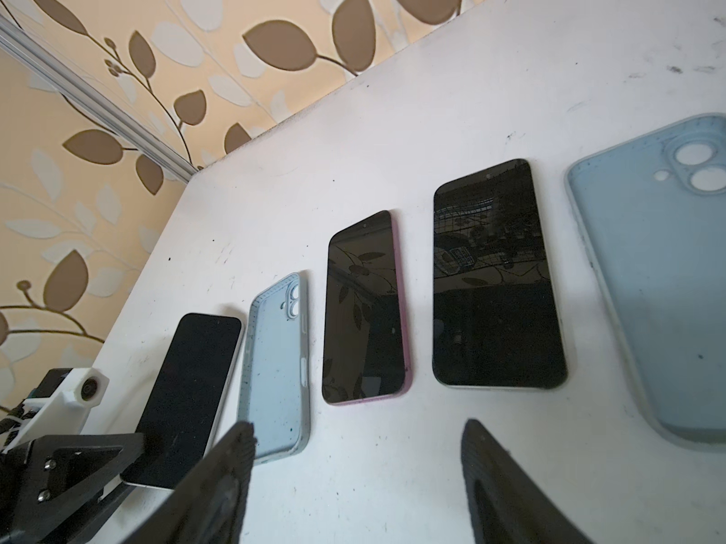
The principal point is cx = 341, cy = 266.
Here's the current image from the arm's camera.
Express the location of the purple-edged phone relative to the camera as a 3D vector in mm, with the axes being x right, y down, z forward. 8, 70, 213
